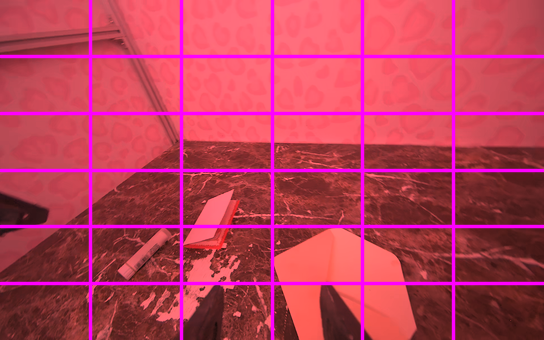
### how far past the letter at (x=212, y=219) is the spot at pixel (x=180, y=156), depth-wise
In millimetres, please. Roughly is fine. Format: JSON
{"answer_mm": 322}

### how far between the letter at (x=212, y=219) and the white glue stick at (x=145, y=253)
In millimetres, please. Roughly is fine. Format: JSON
{"answer_mm": 134}

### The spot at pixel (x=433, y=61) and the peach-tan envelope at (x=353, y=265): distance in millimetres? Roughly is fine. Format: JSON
{"answer_mm": 454}

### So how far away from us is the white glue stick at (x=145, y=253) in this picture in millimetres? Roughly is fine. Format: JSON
{"answer_mm": 363}

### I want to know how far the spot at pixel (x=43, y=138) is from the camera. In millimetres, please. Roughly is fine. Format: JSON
{"answer_mm": 530}

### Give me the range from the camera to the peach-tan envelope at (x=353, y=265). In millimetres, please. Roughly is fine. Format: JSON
{"answer_mm": 285}

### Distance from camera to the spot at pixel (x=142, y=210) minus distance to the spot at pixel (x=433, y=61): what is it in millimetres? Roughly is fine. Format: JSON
{"answer_mm": 75}

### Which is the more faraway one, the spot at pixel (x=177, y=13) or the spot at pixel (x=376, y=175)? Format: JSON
{"answer": "spot at pixel (x=177, y=13)"}

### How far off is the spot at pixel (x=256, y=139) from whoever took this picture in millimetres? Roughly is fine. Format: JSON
{"answer_mm": 720}

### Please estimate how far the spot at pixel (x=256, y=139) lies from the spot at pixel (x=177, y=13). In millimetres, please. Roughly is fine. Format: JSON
{"answer_mm": 433}

